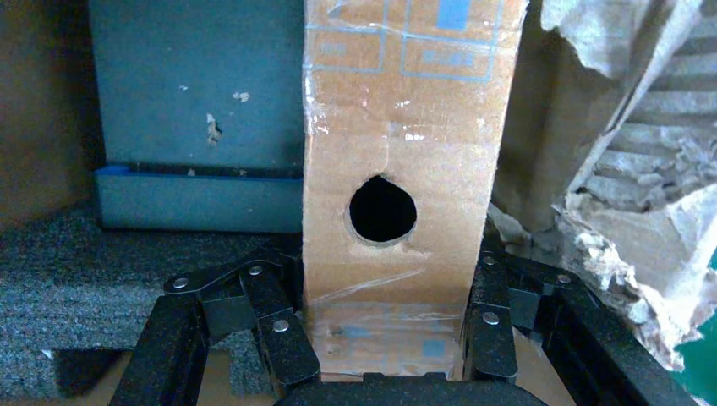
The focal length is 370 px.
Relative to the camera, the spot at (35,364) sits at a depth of 8 inches.
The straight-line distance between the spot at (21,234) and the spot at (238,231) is 5 inches.
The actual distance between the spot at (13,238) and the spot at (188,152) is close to 5 inches.
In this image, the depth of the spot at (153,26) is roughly 9 inches.
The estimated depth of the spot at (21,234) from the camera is 9 inches.
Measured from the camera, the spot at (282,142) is 10 inches away.
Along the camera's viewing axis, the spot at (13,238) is 9 inches out.
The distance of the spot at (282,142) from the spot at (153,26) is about 4 inches.
